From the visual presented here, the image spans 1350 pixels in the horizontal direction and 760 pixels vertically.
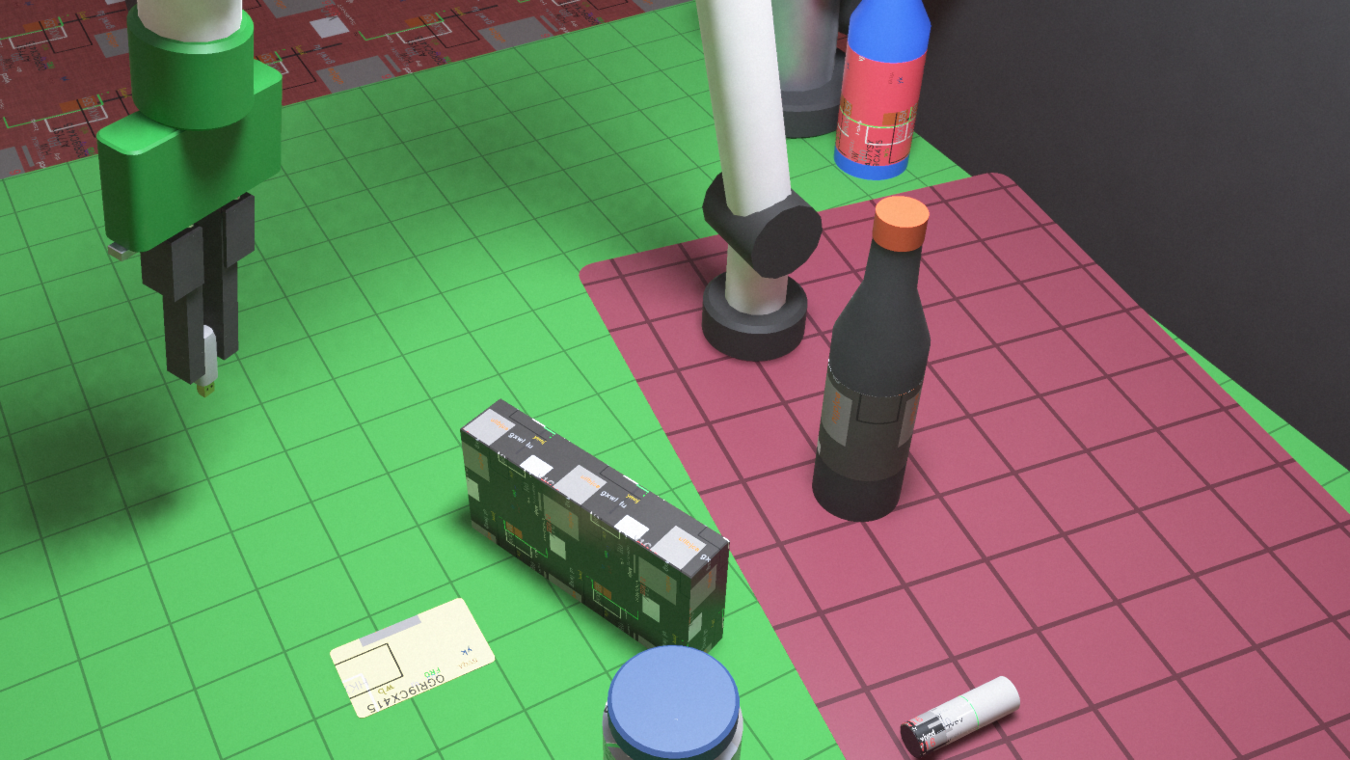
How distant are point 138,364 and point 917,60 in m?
0.661

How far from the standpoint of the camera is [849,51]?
112.5 cm

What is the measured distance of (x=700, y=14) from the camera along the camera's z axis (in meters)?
0.820

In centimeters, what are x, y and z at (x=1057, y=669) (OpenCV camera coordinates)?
(23.1, 17.5, 80.6)

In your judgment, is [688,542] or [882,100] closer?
[688,542]

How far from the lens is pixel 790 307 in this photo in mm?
996

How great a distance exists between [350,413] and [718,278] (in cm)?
29.1

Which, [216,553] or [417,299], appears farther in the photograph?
[417,299]

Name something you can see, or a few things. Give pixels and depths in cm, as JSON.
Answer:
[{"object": "battery", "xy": [959, 717], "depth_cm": 75.7}, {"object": "box", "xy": [595, 531], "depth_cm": 77.6}]

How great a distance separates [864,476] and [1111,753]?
0.219 m

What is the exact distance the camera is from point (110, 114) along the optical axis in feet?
7.822

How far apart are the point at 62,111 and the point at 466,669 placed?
6.478 ft

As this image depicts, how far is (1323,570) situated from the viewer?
0.867 meters

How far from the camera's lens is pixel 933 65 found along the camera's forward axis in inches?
62.65

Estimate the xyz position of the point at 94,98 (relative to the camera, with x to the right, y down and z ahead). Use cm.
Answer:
(-105.2, -50.9, 242.0)

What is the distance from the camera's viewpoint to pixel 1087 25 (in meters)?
1.356

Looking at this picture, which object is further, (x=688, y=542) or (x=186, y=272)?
(x=688, y=542)

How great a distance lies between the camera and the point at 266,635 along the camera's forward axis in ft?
2.667
